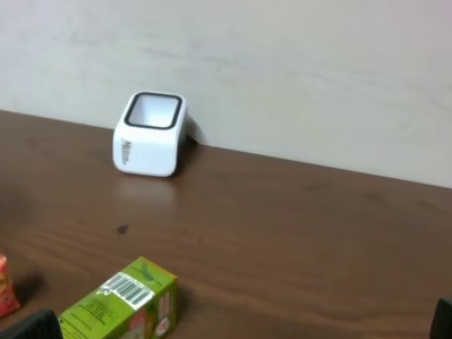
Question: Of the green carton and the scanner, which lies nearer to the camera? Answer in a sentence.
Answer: Weighing the green carton against the scanner for camera distance, the nearer is the green carton.

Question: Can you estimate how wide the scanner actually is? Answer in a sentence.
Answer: Width-wise, the scanner comes in at 8.9 cm.

